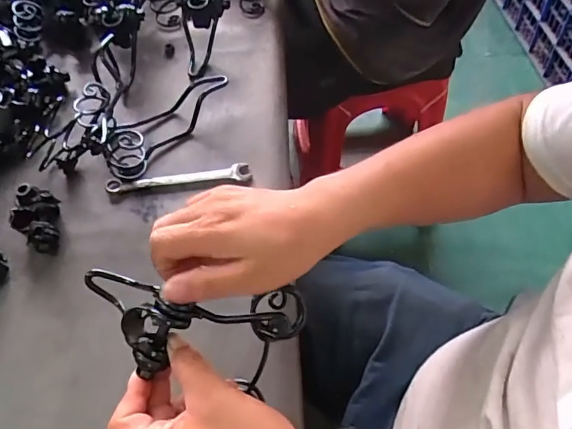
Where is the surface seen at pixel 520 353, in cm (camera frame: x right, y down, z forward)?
(17.4, 10.4, 37.1)

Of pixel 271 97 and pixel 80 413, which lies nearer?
pixel 80 413

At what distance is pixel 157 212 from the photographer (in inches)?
20.74

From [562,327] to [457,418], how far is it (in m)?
0.10

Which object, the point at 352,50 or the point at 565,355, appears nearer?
the point at 565,355

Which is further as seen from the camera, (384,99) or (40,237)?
(384,99)

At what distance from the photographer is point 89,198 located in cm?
54.3

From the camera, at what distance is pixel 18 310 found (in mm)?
470

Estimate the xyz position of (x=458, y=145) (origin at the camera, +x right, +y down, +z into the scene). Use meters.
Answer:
(0.143, -0.057, 0.412)

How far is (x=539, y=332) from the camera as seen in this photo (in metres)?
0.37

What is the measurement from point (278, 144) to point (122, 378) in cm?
31.6

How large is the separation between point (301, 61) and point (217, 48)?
0.840ft

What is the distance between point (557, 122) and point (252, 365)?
0.32 metres

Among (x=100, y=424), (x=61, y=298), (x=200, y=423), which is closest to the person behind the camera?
(x=200, y=423)

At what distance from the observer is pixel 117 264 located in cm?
48.4

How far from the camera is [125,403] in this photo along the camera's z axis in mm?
328

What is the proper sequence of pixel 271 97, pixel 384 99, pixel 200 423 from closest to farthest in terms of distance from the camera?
pixel 200 423 → pixel 271 97 → pixel 384 99

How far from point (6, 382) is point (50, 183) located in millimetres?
234

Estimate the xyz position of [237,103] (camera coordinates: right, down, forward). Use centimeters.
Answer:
(-6.2, -14.1, 60.7)

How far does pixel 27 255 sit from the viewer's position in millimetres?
503

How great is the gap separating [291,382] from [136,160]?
29.8 centimetres

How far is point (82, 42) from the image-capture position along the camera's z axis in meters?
0.68

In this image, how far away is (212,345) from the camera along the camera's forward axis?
1.419 feet
